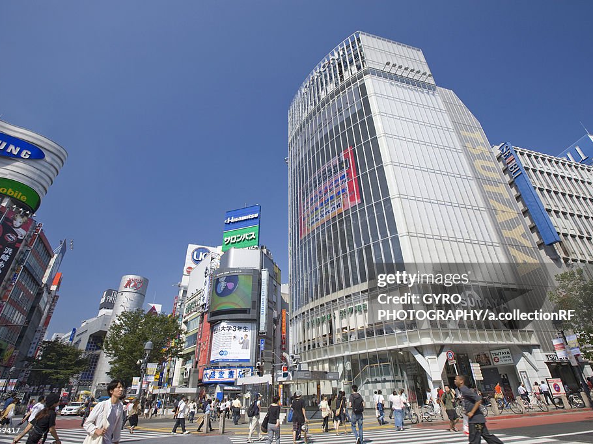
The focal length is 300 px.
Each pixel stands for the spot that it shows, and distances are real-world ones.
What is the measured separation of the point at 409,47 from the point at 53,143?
214 ft

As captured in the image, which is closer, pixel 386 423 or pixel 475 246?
pixel 386 423

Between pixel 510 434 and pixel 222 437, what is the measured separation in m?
12.0

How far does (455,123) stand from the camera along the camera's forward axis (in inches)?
1648

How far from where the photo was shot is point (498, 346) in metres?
26.5

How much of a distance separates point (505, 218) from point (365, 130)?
65.2ft

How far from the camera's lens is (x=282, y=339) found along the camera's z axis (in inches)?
2276

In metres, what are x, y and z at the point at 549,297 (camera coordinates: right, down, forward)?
(25.32, 7.56, 29.67)

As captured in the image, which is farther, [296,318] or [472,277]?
[296,318]

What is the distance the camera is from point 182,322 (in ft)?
243

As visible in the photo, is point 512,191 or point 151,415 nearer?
point 151,415

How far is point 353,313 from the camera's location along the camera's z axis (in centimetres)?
3039

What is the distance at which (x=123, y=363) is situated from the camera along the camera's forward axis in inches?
1318

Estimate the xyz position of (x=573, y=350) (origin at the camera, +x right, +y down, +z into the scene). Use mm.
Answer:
(15564, 7190, 16584)

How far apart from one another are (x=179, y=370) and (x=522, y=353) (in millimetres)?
66388

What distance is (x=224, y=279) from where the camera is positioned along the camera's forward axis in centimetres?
5800

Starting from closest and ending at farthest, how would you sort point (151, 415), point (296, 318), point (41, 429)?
point (41, 429) < point (151, 415) < point (296, 318)

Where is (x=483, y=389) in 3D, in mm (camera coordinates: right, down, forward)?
(17557, 15755, 27933)

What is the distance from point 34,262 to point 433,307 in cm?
6320

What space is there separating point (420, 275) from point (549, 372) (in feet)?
46.6

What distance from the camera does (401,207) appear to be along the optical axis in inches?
1199

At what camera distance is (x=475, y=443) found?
20.0 feet

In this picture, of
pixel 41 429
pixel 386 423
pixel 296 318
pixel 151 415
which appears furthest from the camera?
pixel 296 318
